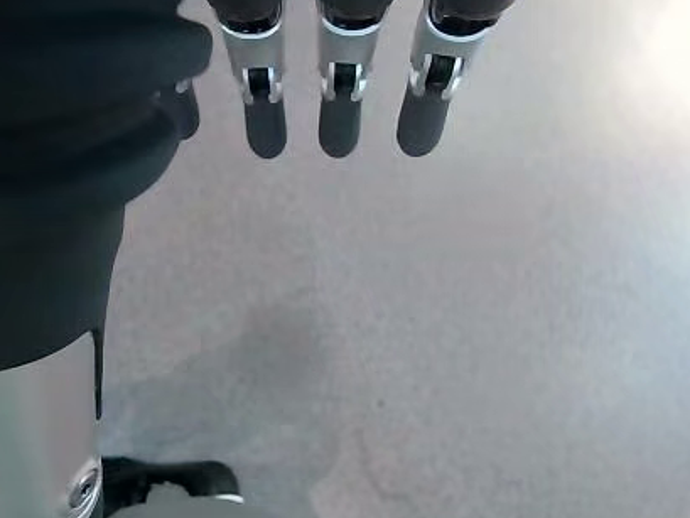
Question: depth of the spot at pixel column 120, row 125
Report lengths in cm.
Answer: 6.9 cm

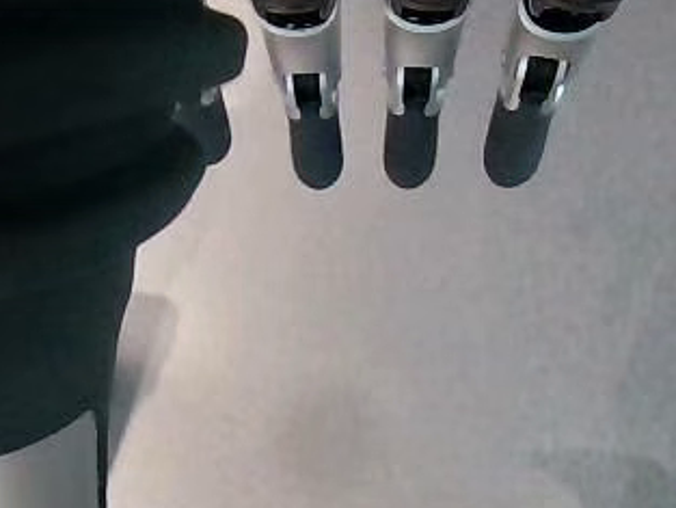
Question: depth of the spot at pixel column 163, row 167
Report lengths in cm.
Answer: 7.7 cm

